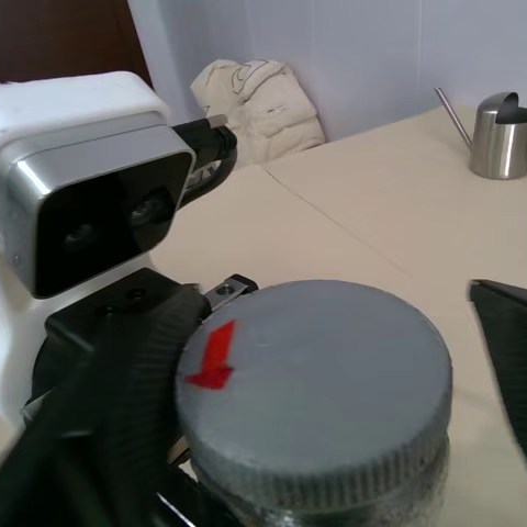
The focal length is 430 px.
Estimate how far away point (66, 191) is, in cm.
8.3
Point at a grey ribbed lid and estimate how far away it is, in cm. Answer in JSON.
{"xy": [318, 385], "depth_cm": 7.0}
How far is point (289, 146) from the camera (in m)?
1.067
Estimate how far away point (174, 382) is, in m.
0.077
